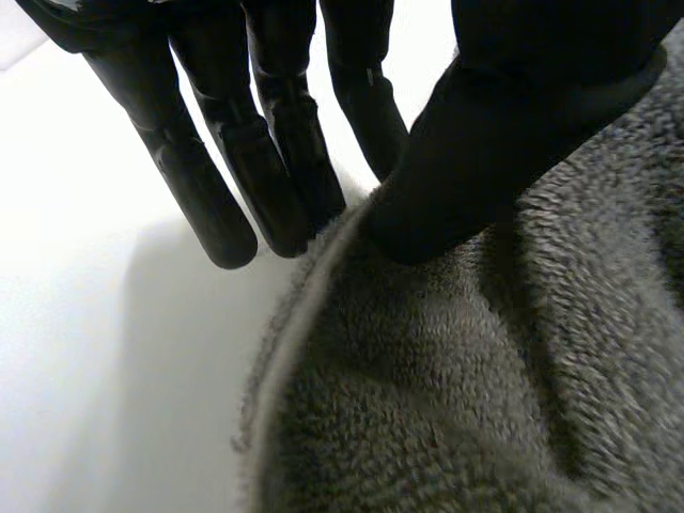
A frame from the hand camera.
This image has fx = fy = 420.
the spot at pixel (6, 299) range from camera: 28.4 centimeters
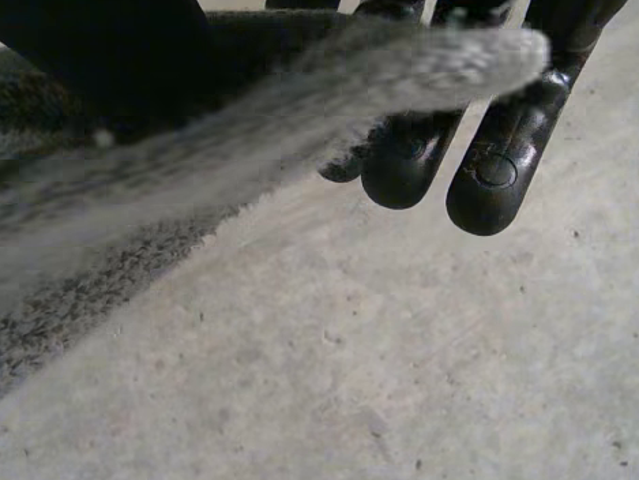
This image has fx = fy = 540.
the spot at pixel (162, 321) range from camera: 71.2 centimeters
